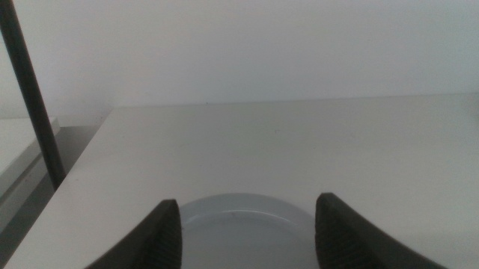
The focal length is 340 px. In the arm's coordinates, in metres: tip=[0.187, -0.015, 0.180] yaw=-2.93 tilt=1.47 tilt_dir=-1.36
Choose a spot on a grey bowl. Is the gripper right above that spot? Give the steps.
Grey bowl: at (239, 224)
Spot straight below the gripper: below the image
Error right in the image ≈ -0.001 m
Error up in the image ≈ 0.183 m
Image right, in the arm's axes = (cos(yaw), sin(yaw)) = (cos(-2.93), sin(-2.93)) = (-0.978, -0.210)
Image up, in the arm's axes = (-sin(yaw), cos(yaw)) = (0.210, -0.978)
Move = error right * image right + error up * image up = -0.001 * (-0.978, -0.210) + 0.183 * (0.210, -0.978) = (0.039, -0.179) m
New position = tip + move = (0.187, -0.015) + (0.039, -0.179) = (0.226, -0.194) m
Distance to move = sqrt(0.039^2 + (-0.179)^2) = 0.183 m
Lined up (within 0.02 m)? 0.183 >= 0.02, so no
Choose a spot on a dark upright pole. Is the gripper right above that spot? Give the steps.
Dark upright pole: at (34, 104)
Spot straight below the gripper: below the image
Error right in the image ≈ -0.244 m
Error up in the image ≈ 0.283 m
Image right, in the arm's axes = (cos(yaw), sin(yaw)) = (cos(-2.93), sin(-2.93)) = (-0.978, -0.210)
Image up, in the arm's axes = (-sin(yaw), cos(yaw)) = (0.210, -0.978)
Move = error right * image right + error up * image up = -0.244 * (-0.978, -0.210) + 0.283 * (0.210, -0.978) = (0.298, -0.226) m
New position = tip + move = (0.187, -0.015) + (0.298, -0.226) = (0.485, -0.241) m
Distance to move = sqrt(0.298^2 + (-0.226)^2) = 0.374 m
Lined up (within 0.02 m)? 0.374 >= 0.02, so no
